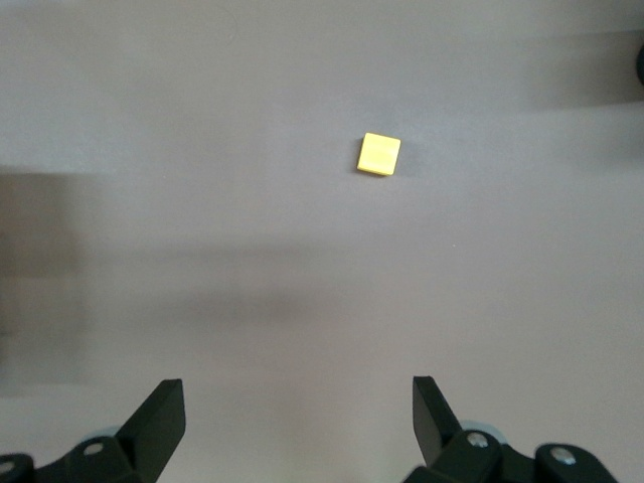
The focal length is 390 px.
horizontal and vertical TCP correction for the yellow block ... right 3.5 inches / up 5.4 inches
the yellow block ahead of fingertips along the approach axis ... 15.4 inches
